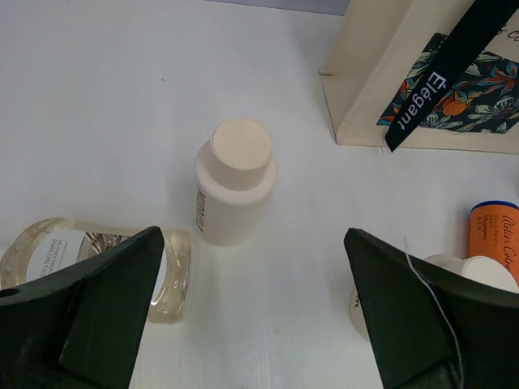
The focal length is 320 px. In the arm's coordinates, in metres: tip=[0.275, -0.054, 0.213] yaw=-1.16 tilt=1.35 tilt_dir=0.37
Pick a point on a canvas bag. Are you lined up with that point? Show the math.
Canvas bag: at (365, 73)
Where the gripper would land if lowered vertically: (221, 304)
Gap right in the picture ≈ 0.150 m
Gap up in the picture ≈ 0.264 m
Picture right, in the arm's axes = (cos(yaw), sin(yaw)) = (cos(-1.16), sin(-1.16)) = (0.399, -0.917)
Picture up, in the arm's axes = (-sin(yaw), cos(yaw)) = (0.917, 0.399)
Move = gap right · picture right + gap up · picture up = 0.150 · (0.399, -0.917) + 0.264 · (0.917, 0.399) = (0.302, -0.032) m
Target = tip + move = (0.275, -0.054) + (0.302, -0.032) = (0.577, -0.086) m
Distance to move = √(0.302² + (-0.032)²) = 0.304 m
Lined up (within 0.02 m)? 0.304 ≥ 0.02, so no
